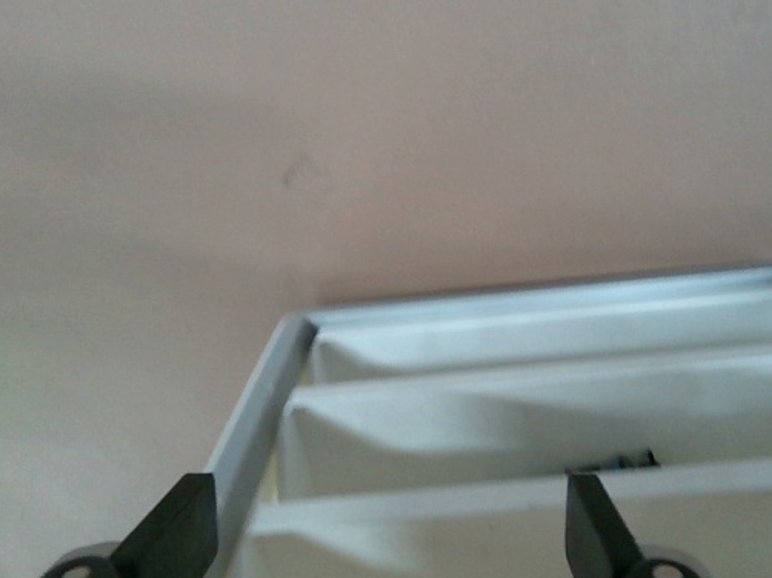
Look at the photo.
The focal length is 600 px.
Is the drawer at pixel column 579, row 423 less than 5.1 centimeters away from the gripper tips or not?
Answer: no
